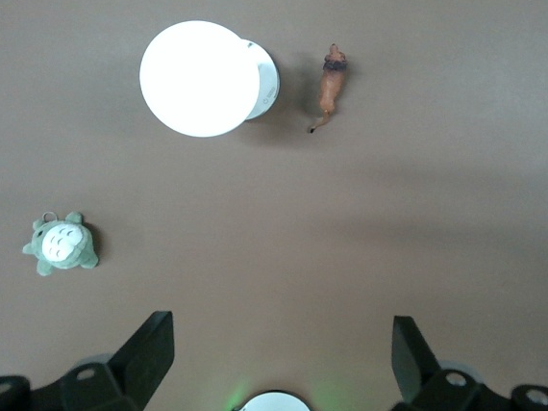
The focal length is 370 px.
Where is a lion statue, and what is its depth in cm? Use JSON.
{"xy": [330, 89], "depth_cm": 53.5}
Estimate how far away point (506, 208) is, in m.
0.628
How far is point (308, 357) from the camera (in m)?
0.696
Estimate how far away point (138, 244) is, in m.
0.648
